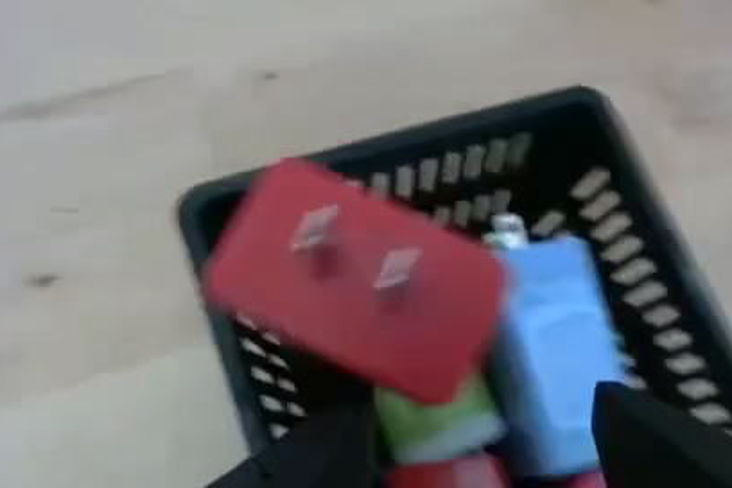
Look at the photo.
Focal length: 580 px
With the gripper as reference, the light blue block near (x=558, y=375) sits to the right.
